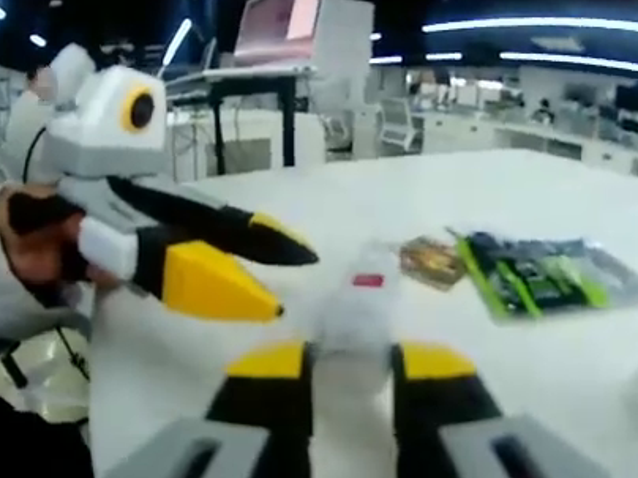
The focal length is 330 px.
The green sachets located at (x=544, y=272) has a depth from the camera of 22.2 centimeters.
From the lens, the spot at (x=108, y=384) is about 13.4 centimeters away.
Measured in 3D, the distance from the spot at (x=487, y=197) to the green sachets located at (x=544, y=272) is 22.0 centimeters.
